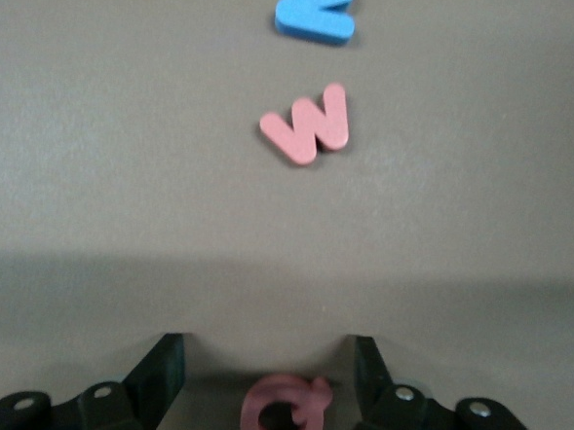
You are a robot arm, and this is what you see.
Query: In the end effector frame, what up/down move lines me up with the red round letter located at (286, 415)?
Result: On the wrist cam picture, the red round letter located at (286, 415) is away from where the fingers aim, vertically, by 0.9 cm down.
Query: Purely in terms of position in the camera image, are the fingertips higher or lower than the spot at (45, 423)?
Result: The fingertips are higher in the camera image.
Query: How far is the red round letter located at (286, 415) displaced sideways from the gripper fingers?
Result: Measured sideways from the fingers, the position of the red round letter located at (286, 415) is 0.8 cm to the right.
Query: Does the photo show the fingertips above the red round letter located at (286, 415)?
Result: Yes.
